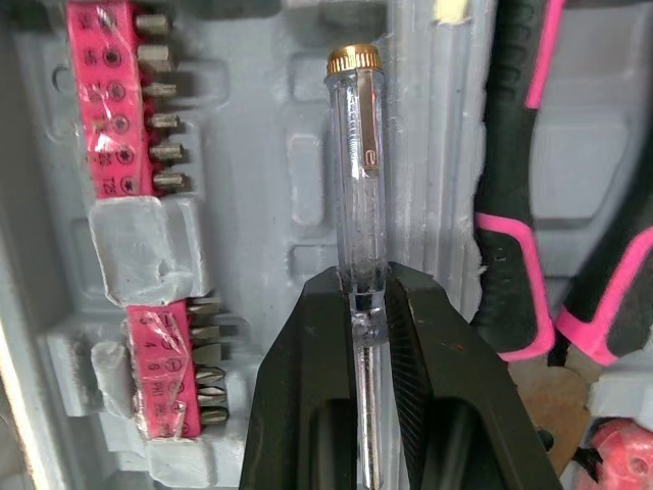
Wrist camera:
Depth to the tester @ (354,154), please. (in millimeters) Close to 93 mm.
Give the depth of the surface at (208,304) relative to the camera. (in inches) 5 in from the camera.
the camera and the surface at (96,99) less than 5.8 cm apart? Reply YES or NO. NO.
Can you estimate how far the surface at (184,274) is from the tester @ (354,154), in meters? Best guess: 0.06 m.
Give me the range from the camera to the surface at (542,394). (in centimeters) It's 12 cm away.
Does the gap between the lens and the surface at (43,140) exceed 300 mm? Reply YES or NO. NO.
